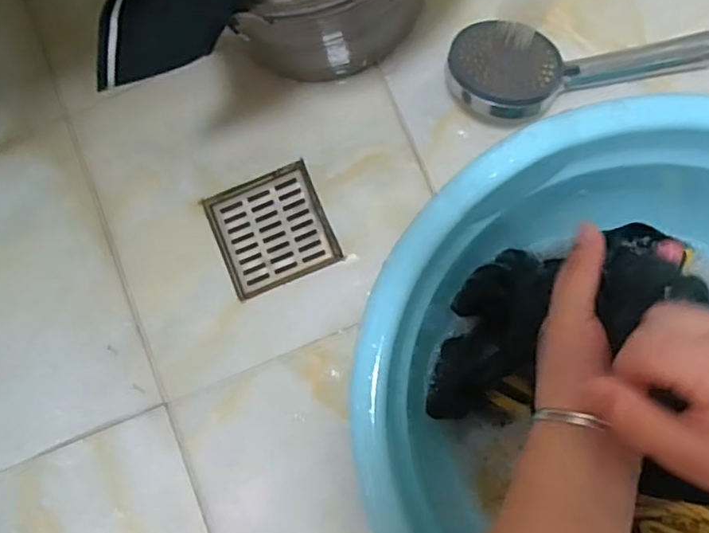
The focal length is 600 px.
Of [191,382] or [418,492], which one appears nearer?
[418,492]

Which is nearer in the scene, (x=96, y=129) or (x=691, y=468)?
(x=691, y=468)

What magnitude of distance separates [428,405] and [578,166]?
208 mm

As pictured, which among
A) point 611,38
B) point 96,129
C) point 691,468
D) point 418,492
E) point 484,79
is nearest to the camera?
point 691,468

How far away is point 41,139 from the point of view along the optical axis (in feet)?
2.03

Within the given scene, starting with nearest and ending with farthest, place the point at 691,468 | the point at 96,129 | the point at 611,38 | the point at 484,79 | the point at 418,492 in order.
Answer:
1. the point at 691,468
2. the point at 418,492
3. the point at 484,79
4. the point at 611,38
5. the point at 96,129

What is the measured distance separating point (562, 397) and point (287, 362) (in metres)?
0.29

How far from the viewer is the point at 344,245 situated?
55.0 centimetres

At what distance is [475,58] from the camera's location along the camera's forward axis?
0.50m

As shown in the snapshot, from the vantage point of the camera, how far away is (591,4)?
0.55 m

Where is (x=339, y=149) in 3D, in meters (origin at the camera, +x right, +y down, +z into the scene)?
(-0.014, -0.109, 0.569)

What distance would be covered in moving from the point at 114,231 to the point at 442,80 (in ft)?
1.12

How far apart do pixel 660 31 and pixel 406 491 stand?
1.504 feet

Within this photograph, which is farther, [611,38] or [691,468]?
[611,38]

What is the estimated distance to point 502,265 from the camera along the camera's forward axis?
1.507 feet

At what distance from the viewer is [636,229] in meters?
0.49

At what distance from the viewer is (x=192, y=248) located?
1.859ft

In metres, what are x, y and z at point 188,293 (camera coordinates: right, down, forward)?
(-0.153, 0.025, 0.559)

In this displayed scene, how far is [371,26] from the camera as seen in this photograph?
54.0cm

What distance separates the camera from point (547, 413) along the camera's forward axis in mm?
320

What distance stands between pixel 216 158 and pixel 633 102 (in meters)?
0.37

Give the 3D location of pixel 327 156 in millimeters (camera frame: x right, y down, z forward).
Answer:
(-25, -102, 568)

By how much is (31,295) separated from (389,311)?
16.06 inches
